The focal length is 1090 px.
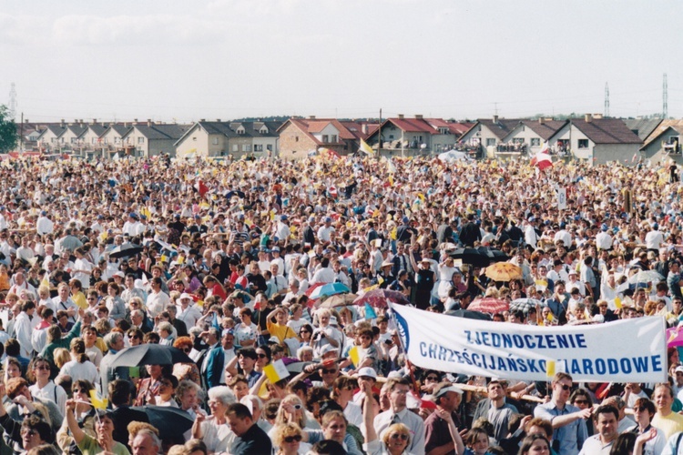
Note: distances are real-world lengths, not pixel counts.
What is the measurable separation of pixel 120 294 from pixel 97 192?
22.6 m

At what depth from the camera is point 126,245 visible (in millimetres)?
16625

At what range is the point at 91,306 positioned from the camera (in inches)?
476

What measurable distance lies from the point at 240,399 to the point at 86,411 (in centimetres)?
109

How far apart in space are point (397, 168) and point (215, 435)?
39.1m

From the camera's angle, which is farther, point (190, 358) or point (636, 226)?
point (636, 226)

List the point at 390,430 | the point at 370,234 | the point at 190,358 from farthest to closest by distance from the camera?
the point at 370,234 → the point at 190,358 → the point at 390,430

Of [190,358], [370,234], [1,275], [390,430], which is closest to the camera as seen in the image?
[390,430]

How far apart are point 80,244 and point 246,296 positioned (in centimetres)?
665

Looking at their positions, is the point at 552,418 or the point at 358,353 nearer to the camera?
the point at 552,418

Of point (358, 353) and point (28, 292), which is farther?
point (28, 292)

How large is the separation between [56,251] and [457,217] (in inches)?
368

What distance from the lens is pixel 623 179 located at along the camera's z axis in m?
38.0

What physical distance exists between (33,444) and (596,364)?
12.5 feet

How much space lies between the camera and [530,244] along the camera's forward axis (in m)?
21.2

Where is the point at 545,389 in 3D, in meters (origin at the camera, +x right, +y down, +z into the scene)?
(1.68, 1.34, 9.02)

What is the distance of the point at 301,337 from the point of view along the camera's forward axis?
10.7 meters

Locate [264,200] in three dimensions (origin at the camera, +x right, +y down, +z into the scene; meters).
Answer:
(-2.24, -0.78, 31.70)

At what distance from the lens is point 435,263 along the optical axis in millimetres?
16391

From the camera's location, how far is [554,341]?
776 centimetres

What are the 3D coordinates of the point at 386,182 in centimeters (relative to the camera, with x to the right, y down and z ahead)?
(165, -165, 3981)

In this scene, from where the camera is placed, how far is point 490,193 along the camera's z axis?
110 feet

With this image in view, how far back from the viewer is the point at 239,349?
28.8 feet
